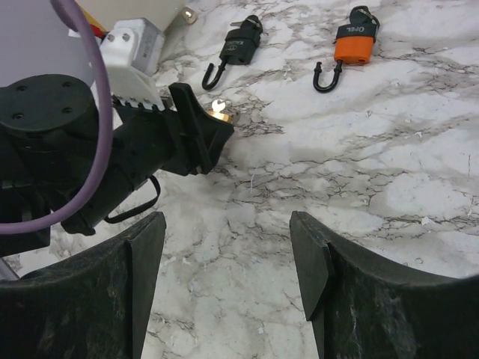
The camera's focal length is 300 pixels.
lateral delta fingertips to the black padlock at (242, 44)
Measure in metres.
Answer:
0.014 m to the right
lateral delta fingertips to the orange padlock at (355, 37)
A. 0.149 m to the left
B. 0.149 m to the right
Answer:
B.
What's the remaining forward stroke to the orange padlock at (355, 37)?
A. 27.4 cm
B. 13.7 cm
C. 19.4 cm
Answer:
A.
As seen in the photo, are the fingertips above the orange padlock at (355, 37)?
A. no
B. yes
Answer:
A.
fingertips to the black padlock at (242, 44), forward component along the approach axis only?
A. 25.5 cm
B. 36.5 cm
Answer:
B.
